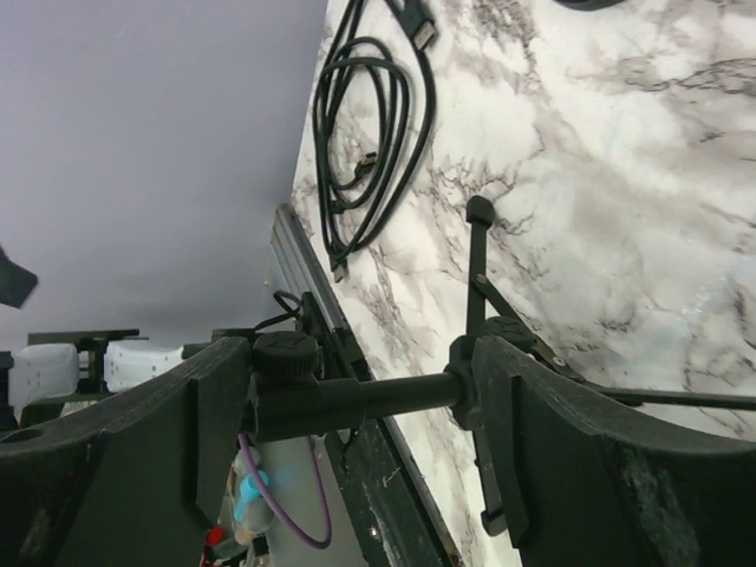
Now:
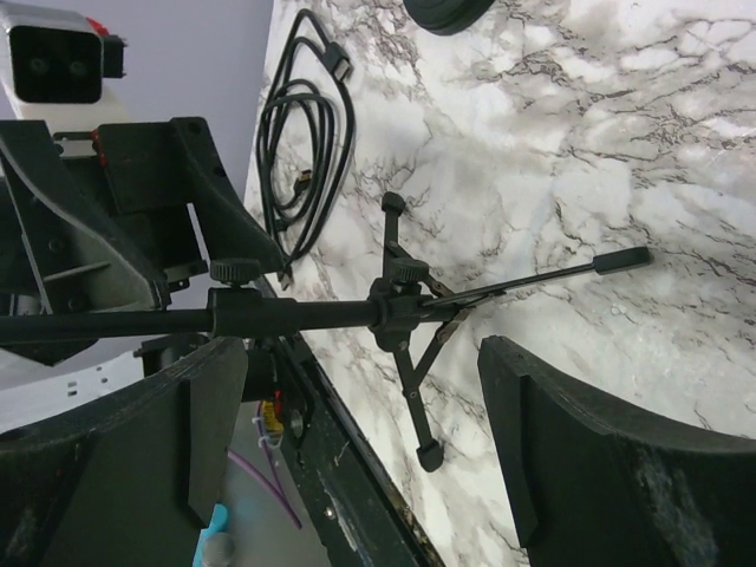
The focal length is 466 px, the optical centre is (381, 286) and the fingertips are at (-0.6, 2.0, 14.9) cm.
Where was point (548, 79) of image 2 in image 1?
[753, 106]
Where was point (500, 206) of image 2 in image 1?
[639, 269]
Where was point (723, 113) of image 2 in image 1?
out of view
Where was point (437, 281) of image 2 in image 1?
[533, 335]
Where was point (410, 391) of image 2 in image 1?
[485, 463]
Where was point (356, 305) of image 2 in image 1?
[434, 381]
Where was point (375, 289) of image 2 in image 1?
[457, 356]
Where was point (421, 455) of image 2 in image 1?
[486, 520]
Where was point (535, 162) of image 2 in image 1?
[709, 224]
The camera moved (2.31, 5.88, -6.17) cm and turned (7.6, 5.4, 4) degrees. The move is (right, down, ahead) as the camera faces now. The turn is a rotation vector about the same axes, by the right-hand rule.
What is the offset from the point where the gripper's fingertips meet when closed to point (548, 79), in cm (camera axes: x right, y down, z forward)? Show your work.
Same point in image 1: (753, 106)
Lens distortion: small
With the camera's turn undone = (753, 106) rotated by (-7.6, -5.4, -4) degrees = (663, 162)
Parallax in x = 663 − 548 = 115 px
Pixels from centre = 663 − 381 = 282 px
Depth = (focal length × move right − pixels from centre × move ahead) ÷ parallax = (466 × 2.31 − 282 × (-6.17)) ÷ 115 = (1076.46 − (-1739.94)) ÷ 115 = 2816.4 ÷ 115 = 24.5 cm
Right of the camera ≈ 8.9 cm
Down from the camera ≈ -11.0 cm
From the fingertips = (right, down, depth) − fingertips = (8.9, -11.0, 24.5) − (-0.6, 2.0, 14.9) = (9.5, -13.0, 9.6) cm
Between the fingers? no
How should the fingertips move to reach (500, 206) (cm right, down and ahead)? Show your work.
Same point in image 1: (639, 269)
Lens distortion: small
With the camera's turn undone = (639, 269) rotated by (-7.6, -5.4, -4) degrees = (585, 315)
Parallax in y = 315 − 206 = 109 px
Pixels from centre = 315 − 286 = 29 px
Depth = (focal length × move down − pixels from centre × move ahead) ÷ parallax = (466 × 5.88 − 29 × (-6.17)) ÷ 109 = (2740.08 − (-178.93)) ÷ 109 = 2919.01 ÷ 109 = 26.8 cm
Right of the camera = (x − centre x) × depth ÷ focal length = (500 − 381) × 26.8 ÷ 466 = 6.8 cm
Down from the camera = (y − centre y) × depth ÷ focal length = (206 − 286) × 26.8 ÷ 466 = -4.6 cm
From the fingertips = (right, down, depth) − fingertips = (6.8, -4.6, 26.8) − (-0.6, 2.0, 14.9) = (7.4, -6.6, 11.9) cm
Between the fingers? no
